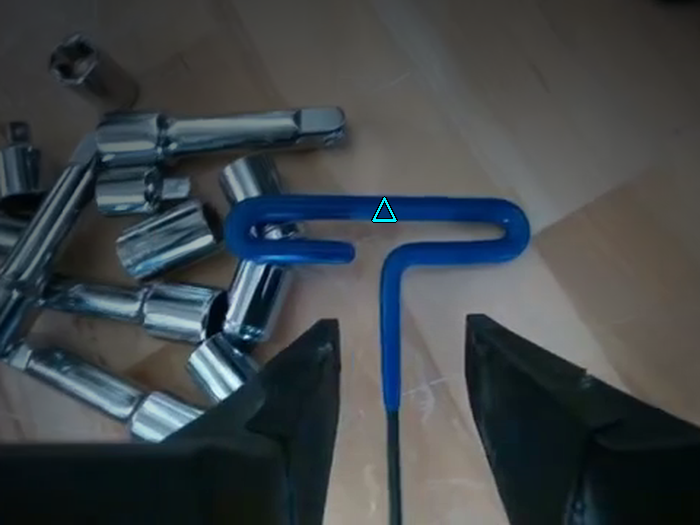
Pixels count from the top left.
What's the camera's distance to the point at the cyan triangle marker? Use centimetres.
In camera coordinates, the point at the cyan triangle marker has a depth of 11.9 cm.
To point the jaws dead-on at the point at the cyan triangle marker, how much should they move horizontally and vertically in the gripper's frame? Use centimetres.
To face the point at the cyan triangle marker head-on, the hand should translate 0.3 cm to the left and 2.6 cm up.
